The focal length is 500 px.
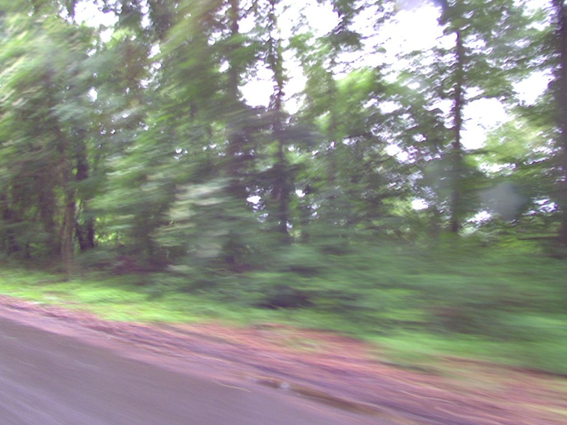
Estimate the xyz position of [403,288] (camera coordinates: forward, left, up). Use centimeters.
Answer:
(768, -180, -112)

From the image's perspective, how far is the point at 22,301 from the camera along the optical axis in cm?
1025

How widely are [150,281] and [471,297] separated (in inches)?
319

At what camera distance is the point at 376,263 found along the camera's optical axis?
798cm

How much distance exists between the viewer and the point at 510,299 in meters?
7.83

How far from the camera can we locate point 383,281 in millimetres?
7969

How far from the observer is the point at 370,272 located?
26.3 feet

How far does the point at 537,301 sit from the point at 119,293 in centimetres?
854

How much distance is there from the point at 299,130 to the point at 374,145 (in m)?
8.16

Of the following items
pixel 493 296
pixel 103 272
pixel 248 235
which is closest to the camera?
pixel 493 296

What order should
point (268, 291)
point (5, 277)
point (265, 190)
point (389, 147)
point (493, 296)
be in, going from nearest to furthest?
point (493, 296), point (268, 291), point (265, 190), point (5, 277), point (389, 147)

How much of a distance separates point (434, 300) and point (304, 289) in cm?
204

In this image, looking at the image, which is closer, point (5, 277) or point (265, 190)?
point (265, 190)

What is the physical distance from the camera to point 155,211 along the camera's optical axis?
11.7 m

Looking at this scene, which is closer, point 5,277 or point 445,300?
point 445,300

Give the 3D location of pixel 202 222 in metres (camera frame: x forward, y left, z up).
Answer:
(9.55, 1.56, -0.19)

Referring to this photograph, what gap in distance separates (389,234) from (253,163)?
13.8 ft

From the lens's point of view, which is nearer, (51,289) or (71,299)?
(71,299)

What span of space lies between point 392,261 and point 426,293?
72cm

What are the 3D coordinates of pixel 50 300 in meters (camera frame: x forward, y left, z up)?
(10.99, 5.30, -1.94)

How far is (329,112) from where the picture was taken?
46.4 ft

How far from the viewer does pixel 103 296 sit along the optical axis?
10963mm

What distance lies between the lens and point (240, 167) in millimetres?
11985
